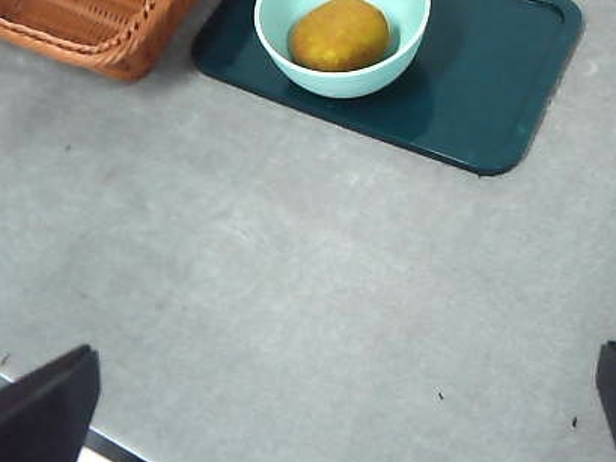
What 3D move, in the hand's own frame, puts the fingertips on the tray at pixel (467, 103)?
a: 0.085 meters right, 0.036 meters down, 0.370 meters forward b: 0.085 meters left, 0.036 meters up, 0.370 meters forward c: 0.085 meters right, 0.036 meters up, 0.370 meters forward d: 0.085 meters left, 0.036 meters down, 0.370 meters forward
a

